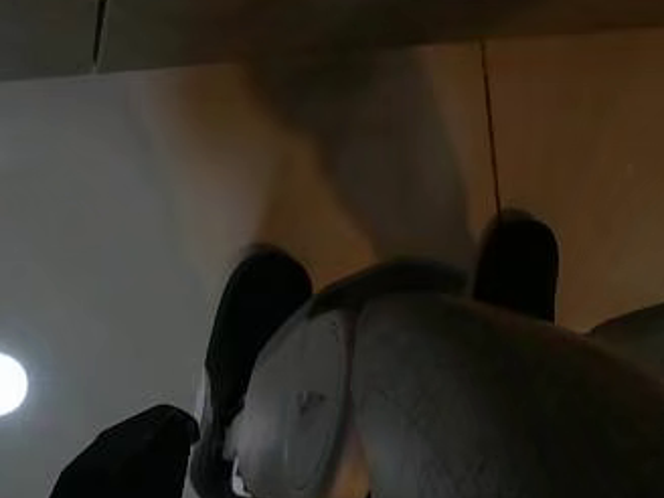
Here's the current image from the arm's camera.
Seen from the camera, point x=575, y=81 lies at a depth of 63.5 cm.
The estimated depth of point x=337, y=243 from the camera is 61.0 cm.
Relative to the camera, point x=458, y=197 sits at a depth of 63.5 cm.
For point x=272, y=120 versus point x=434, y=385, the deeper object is point x=272, y=120.
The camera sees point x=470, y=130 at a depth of 63.7 cm.
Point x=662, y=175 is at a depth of 66.7 cm.
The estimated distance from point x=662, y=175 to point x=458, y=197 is 17.8 cm.
